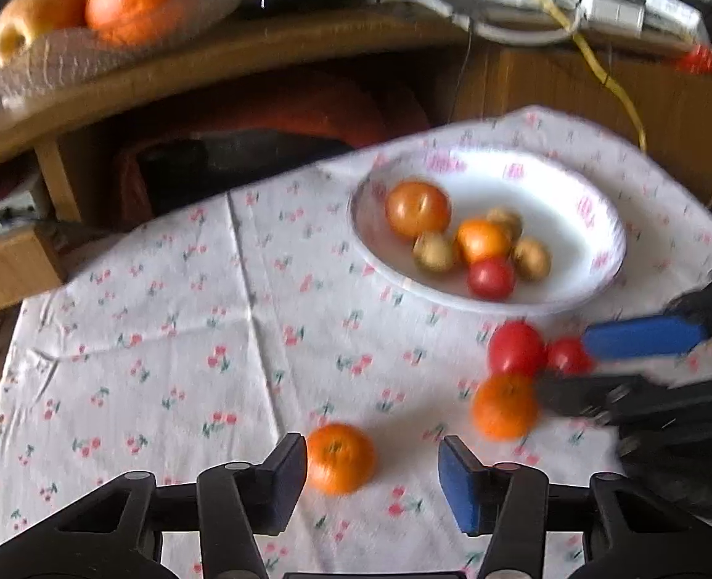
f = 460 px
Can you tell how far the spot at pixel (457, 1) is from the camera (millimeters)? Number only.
343
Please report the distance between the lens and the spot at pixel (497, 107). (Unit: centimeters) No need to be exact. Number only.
42
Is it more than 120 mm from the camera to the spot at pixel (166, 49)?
yes
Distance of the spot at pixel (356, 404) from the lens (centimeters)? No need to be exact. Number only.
23
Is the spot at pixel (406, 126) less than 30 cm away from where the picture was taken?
no
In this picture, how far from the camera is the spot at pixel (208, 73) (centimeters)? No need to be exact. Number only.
29
